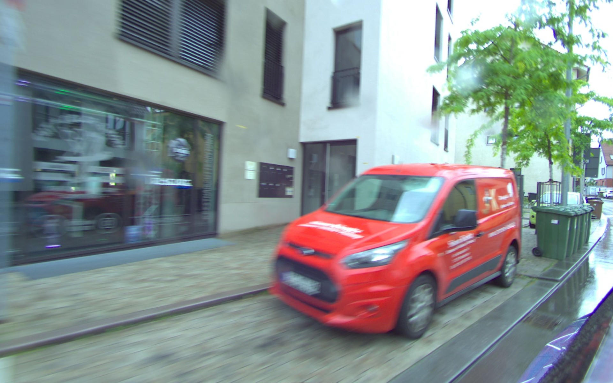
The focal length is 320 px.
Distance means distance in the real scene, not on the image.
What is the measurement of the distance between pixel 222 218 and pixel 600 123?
1092cm

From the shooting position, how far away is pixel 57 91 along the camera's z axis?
499cm

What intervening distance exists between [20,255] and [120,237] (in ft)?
4.49

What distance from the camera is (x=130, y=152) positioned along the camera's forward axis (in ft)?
18.8

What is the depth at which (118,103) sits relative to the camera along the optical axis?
578 centimetres

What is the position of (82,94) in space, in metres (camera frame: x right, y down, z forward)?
(-3.69, -1.50, 5.31)

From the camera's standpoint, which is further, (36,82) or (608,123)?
(608,123)

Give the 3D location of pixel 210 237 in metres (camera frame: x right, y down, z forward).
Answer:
(-2.08, 1.10, 7.21)

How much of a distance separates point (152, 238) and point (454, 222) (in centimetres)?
616

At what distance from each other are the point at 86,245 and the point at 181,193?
660cm

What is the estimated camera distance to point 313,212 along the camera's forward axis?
4195 mm

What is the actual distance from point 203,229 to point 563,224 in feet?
25.5

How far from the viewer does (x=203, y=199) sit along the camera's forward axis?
331 inches

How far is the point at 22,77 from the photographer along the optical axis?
4600mm

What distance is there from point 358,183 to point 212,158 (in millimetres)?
4365

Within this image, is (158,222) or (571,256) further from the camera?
(571,256)

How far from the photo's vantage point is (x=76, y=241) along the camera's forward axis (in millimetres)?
5878

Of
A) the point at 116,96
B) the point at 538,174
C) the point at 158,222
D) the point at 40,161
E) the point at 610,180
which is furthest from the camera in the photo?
the point at 610,180

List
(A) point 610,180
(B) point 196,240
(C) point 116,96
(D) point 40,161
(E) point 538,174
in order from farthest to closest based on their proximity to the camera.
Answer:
(A) point 610,180
(E) point 538,174
(B) point 196,240
(C) point 116,96
(D) point 40,161

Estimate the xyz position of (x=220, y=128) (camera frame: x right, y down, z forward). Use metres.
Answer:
(-1.93, -1.35, 7.46)

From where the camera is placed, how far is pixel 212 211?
7709 millimetres

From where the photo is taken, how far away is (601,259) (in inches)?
275

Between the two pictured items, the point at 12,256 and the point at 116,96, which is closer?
the point at 12,256
